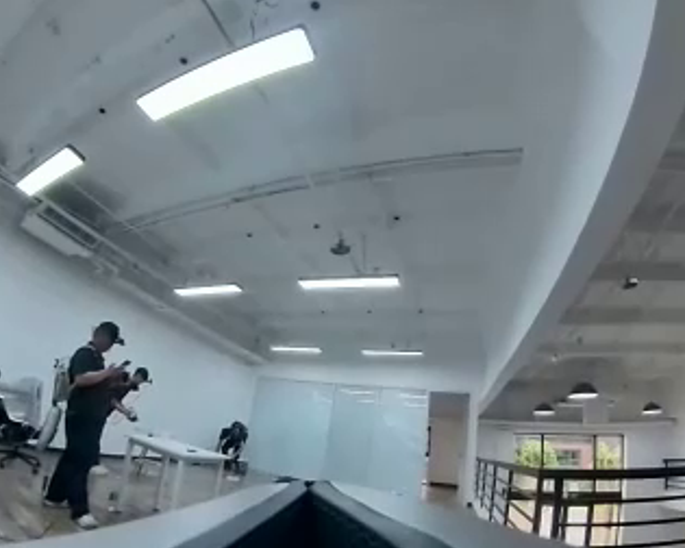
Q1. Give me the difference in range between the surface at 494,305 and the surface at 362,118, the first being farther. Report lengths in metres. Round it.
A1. 2.2 m.

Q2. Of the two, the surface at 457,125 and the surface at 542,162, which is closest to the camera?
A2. The surface at 542,162.

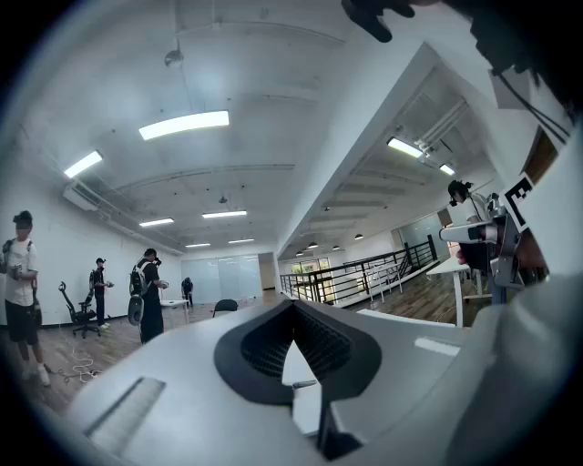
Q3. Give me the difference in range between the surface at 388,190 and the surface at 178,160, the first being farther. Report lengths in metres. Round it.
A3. 2.7 m.

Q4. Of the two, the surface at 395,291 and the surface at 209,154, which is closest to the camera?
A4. The surface at 209,154.

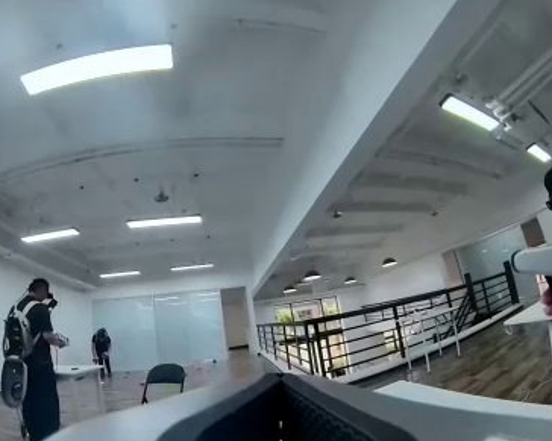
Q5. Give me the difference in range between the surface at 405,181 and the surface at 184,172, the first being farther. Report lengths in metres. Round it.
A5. 1.1 m.

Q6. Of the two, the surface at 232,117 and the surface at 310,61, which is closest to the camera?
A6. The surface at 310,61.

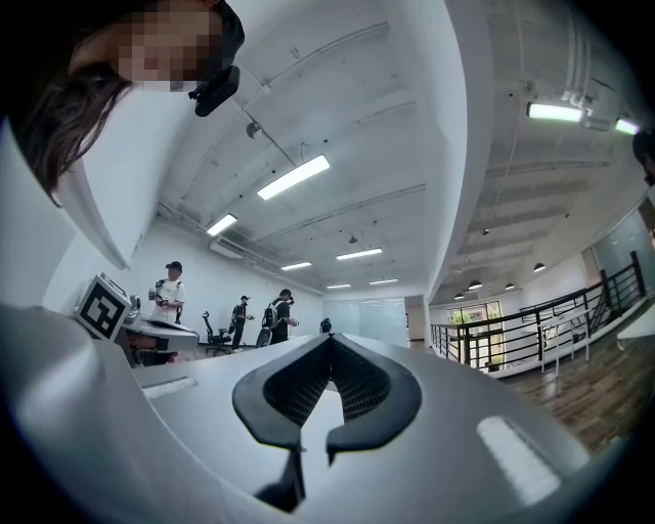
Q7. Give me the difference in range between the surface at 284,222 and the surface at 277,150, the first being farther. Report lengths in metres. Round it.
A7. 1.8 m.

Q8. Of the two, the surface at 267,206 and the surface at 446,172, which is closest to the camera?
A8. The surface at 446,172.

